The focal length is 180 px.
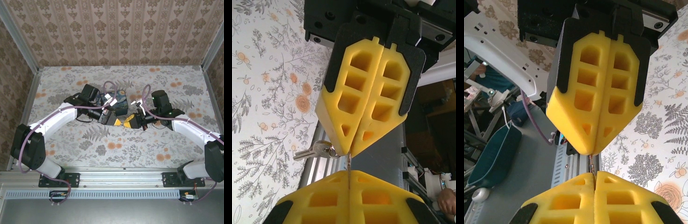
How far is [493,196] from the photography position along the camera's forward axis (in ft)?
2.062

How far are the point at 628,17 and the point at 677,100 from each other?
285 mm

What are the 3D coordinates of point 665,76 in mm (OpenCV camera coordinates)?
(200, -79, 389)

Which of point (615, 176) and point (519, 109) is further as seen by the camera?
point (519, 109)

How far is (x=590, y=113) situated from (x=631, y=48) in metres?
0.043

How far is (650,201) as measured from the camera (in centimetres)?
6.1

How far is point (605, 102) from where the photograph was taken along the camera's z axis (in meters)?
0.095

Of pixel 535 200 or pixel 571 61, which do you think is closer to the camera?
pixel 535 200

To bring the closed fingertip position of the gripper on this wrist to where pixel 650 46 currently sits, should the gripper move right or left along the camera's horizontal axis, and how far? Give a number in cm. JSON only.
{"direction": "right", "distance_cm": 3.3}

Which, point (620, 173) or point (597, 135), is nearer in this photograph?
point (597, 135)

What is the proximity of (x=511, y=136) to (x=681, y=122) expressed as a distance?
1.956ft

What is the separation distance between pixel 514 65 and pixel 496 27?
38.8 cm

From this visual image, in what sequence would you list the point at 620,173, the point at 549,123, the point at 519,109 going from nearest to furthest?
the point at 620,173 < the point at 549,123 < the point at 519,109

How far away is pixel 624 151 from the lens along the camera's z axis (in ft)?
1.146

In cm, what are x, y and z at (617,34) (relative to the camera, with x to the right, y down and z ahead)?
(2.2, -4.2, 9.6)

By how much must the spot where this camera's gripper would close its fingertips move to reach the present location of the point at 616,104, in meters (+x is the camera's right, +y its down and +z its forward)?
(0.014, -0.040, 0.009)

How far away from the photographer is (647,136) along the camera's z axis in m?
0.332

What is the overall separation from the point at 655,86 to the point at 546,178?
13.84 inches

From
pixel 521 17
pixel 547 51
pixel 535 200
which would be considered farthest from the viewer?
pixel 547 51

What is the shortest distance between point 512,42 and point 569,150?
485 mm

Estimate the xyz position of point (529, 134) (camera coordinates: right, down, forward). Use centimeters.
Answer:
(-18.0, 8.6, 73.0)

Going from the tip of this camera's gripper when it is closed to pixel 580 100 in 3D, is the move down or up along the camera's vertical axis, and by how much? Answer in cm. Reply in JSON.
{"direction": "up", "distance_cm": 4.2}

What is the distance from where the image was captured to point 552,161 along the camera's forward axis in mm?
502

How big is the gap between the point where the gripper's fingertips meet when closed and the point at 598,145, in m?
0.019

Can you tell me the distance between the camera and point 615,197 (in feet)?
0.233

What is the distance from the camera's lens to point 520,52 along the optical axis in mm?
388

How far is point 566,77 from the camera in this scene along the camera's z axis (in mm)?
89
